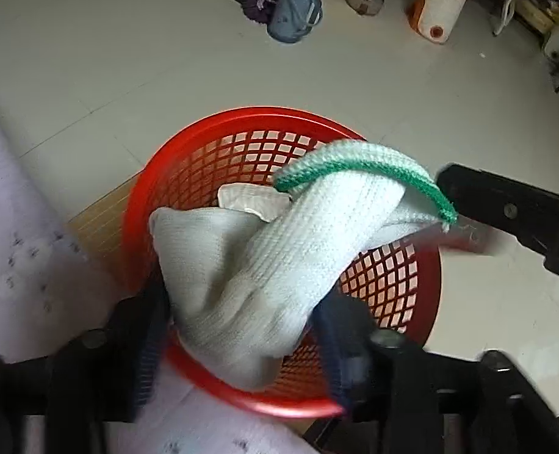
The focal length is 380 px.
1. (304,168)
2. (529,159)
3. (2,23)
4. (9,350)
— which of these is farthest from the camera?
(529,159)

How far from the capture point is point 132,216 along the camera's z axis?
198mm

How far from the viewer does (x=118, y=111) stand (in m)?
1.17

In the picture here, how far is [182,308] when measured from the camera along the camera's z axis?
0.10m

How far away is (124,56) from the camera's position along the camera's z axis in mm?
1293

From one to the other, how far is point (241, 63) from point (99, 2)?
81.1cm

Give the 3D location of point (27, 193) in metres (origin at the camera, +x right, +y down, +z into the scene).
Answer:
(-0.167, -0.017, 0.209)

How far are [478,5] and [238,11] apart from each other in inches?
114.42

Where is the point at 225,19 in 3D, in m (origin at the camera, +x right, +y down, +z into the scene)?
(-0.245, -0.978, 1.576)

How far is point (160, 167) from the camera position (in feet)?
0.71

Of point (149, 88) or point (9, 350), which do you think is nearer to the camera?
point (9, 350)

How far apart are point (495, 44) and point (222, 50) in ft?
8.08

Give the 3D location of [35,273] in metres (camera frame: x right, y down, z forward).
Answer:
(-0.142, 0.032, 0.187)

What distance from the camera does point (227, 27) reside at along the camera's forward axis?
1549 mm

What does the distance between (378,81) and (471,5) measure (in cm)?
232.2

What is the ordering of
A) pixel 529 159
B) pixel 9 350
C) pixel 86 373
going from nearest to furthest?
pixel 86 373
pixel 9 350
pixel 529 159

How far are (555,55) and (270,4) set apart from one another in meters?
3.39

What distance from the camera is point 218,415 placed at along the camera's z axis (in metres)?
0.19

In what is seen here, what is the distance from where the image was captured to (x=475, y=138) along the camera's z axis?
5.610 ft

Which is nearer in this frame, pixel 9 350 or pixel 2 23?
pixel 9 350

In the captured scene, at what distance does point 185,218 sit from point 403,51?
2.17 metres

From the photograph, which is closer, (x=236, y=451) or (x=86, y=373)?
(x=86, y=373)

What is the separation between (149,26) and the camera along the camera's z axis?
4.645ft
